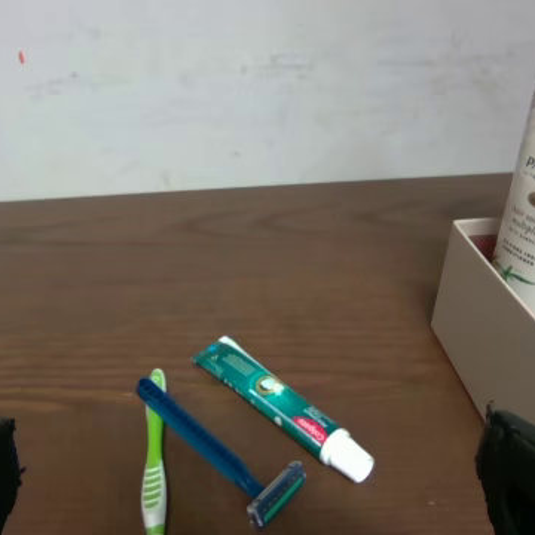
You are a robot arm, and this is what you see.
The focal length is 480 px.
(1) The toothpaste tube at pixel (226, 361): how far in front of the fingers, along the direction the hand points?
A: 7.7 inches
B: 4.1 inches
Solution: A
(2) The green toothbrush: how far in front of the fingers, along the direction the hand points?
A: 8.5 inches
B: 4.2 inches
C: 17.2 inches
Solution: B
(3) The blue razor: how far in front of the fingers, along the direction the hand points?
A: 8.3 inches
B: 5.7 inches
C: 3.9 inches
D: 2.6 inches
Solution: C
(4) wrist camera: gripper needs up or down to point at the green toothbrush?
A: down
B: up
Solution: A
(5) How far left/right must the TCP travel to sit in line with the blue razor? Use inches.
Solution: 0.6 inches right
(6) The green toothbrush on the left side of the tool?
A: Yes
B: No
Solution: A
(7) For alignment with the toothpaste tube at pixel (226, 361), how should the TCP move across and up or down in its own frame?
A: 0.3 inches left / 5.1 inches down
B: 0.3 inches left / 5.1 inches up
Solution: A
